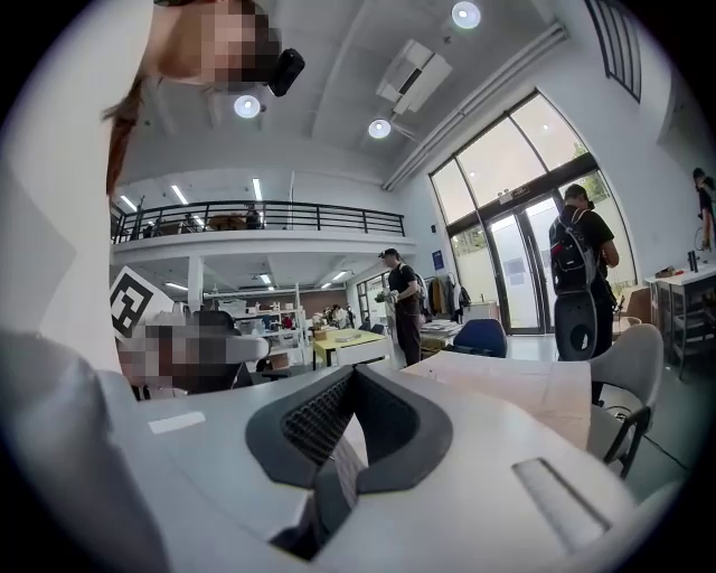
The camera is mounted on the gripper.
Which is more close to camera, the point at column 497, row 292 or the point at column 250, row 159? The point at column 497, row 292 is nearer.
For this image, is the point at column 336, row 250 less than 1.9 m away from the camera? No
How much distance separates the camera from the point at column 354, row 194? 4.66 m from the camera.
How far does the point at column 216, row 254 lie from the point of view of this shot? Close to 2.76 m.
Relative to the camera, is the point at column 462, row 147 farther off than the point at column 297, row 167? No
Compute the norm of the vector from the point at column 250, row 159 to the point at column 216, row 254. Looks like 2.91 m.
